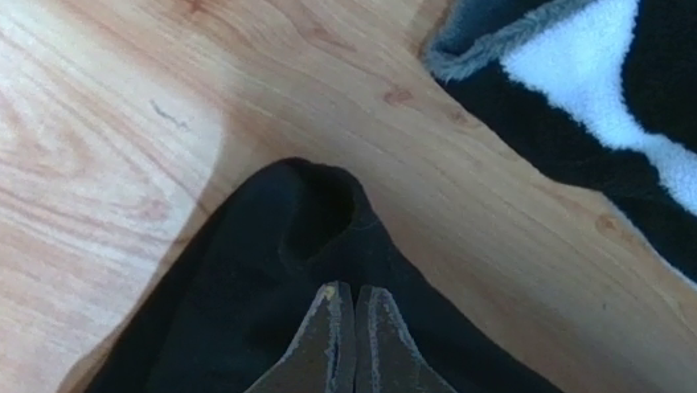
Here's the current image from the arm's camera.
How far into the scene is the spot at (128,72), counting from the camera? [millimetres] 226mm
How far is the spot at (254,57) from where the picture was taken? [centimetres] 23.6cm
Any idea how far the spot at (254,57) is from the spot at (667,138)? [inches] 4.5in
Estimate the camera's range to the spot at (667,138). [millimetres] 235mm
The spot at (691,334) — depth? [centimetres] 33.6cm
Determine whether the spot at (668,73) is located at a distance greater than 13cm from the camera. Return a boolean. true
